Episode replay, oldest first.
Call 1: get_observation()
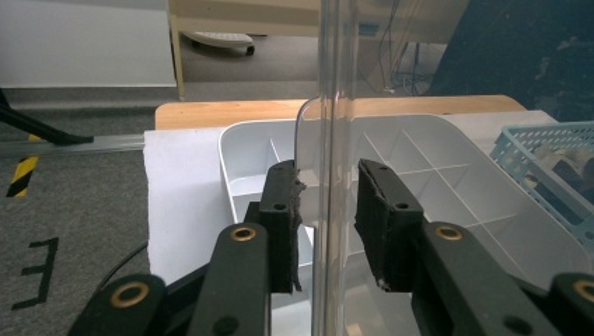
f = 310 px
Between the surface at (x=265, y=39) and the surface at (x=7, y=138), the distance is 1.50 m.
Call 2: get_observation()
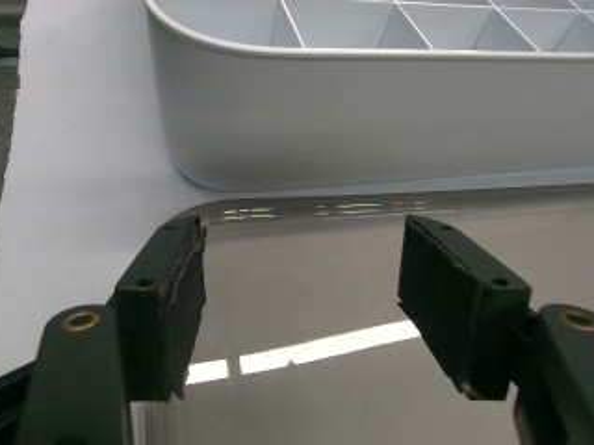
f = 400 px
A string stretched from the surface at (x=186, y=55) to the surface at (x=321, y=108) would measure 0.05 m.
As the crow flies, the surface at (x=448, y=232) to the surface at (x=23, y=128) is 0.19 m.
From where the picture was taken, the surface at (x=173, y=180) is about 0.18 m away.
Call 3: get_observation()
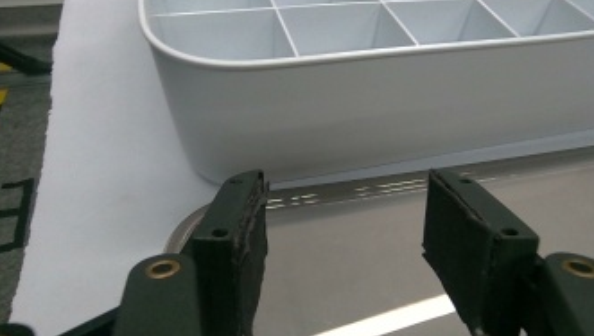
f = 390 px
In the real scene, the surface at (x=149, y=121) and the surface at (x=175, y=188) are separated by 0.05 m, point to point.
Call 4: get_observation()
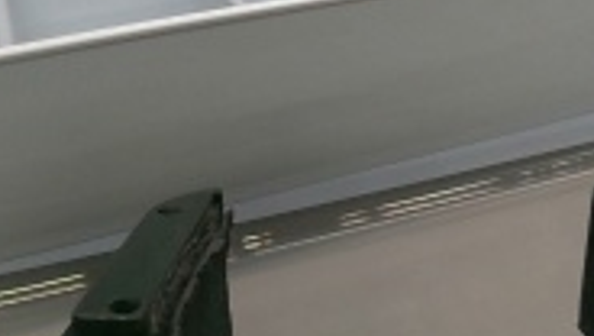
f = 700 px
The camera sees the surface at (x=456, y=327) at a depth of 0.20 m.
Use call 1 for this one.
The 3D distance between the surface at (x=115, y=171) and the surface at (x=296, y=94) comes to 0.96 m.
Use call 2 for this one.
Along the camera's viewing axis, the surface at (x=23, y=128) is 0.18 m out.
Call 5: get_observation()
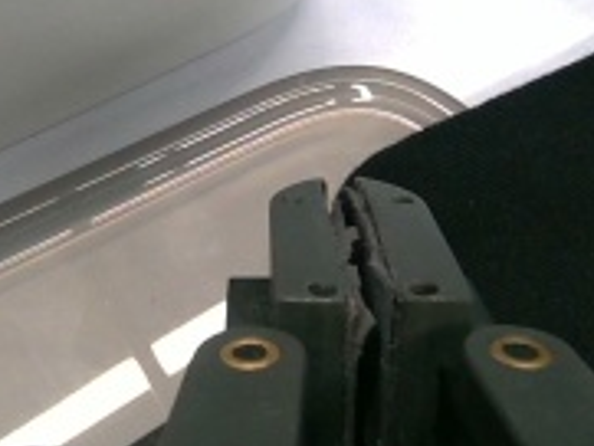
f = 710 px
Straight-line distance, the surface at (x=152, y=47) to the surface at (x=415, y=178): 0.06 m.
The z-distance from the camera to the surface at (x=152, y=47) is 0.15 m.
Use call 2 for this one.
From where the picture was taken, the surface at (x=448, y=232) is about 0.09 m away.
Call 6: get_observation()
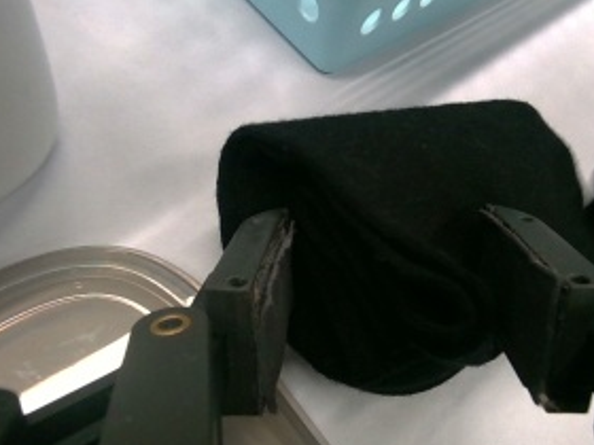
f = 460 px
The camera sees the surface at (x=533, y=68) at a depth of 0.18 m.
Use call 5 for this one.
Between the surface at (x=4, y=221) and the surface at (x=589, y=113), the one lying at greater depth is the surface at (x=589, y=113).
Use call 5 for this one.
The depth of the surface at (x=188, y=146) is 0.15 m.
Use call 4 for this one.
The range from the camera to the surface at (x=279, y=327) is 0.19 m.
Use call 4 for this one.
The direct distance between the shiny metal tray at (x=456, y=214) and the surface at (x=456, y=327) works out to 0.04 m.
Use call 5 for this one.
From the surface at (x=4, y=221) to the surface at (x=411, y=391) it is 0.09 m.
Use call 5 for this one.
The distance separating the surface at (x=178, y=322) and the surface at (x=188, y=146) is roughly 0.04 m.
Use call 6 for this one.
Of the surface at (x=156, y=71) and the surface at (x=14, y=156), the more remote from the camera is the surface at (x=156, y=71).
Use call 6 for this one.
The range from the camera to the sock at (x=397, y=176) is 0.09 m.
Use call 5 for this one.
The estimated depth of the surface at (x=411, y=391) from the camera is 0.08 m.
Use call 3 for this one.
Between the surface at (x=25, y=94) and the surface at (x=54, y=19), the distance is 0.36 m.
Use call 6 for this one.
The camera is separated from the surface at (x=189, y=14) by 0.16 m.
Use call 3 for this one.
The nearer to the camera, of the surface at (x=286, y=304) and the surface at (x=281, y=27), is the surface at (x=286, y=304).
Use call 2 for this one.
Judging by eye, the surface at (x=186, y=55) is 0.12 m from the camera.
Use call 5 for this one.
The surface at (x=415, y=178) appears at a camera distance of 0.14 m.
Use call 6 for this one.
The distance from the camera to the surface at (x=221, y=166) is 0.10 m.
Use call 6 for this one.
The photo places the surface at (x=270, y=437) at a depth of 0.11 m.
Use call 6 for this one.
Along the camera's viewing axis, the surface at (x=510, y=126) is 0.12 m out.
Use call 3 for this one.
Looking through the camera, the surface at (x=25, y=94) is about 1.16 m away.
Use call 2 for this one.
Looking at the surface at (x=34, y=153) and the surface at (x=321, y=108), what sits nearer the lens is the surface at (x=321, y=108).
